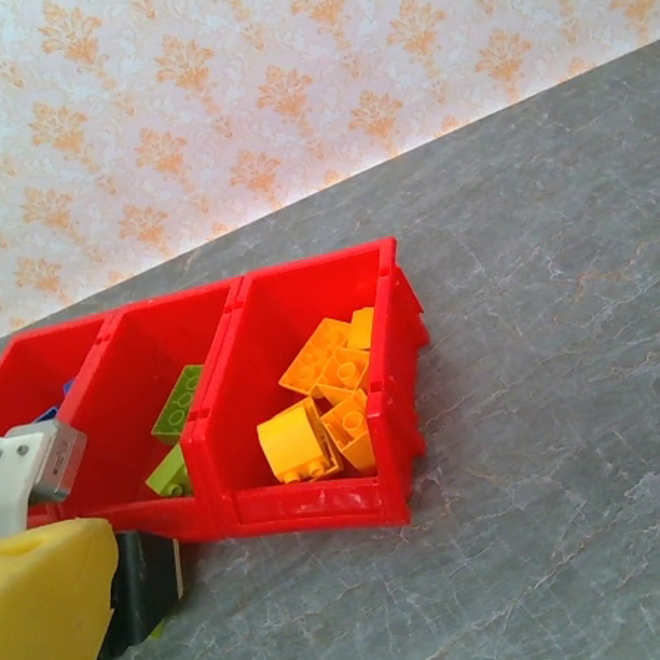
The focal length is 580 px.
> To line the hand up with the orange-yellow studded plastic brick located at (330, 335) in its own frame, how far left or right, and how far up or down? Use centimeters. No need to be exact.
left by 6 cm, down by 12 cm
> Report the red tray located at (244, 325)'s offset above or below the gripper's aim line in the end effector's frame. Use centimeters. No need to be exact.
down by 10 cm
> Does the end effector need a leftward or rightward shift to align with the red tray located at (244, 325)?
left
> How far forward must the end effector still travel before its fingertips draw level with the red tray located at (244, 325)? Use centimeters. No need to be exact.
approx. 29 cm
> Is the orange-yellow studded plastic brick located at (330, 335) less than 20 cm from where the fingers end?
nope
